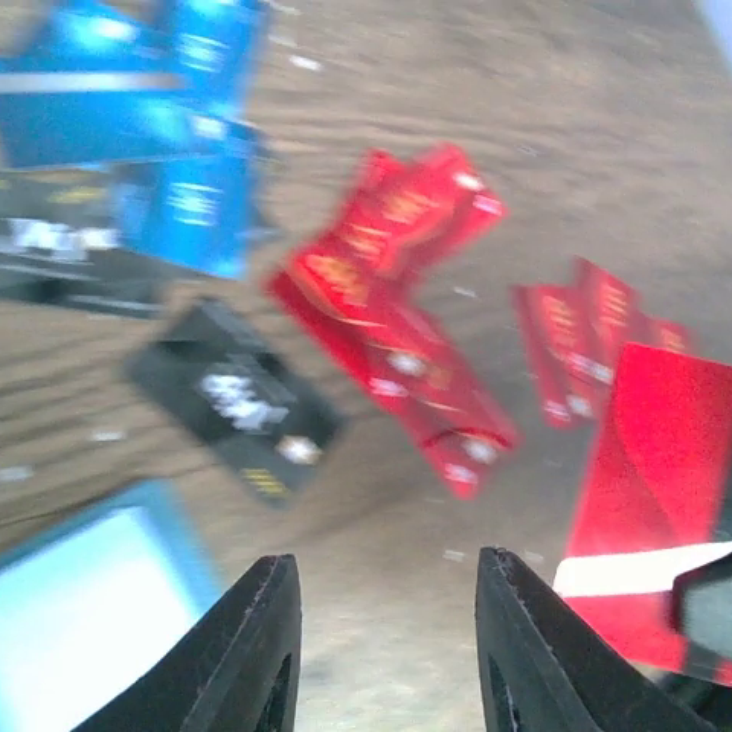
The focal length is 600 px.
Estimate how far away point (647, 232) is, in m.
0.426
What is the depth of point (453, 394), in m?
0.302
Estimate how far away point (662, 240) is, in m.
0.431
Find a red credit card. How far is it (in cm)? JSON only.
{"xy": [700, 435], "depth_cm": 18.4}
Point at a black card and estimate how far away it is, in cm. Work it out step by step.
Position in the image: (212, 372)
Endpoints: (166, 330), (316, 467)
Size in pixels = √((316 - 166)² + (467 - 330)²) = 203 px
Actual size ≈ 8.4 cm
Depth = focal length × actual size / size in pixels = 600 × 8.4 / 203 = 24.8 cm
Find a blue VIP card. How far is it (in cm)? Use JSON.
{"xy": [29, 644], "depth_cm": 19.1}
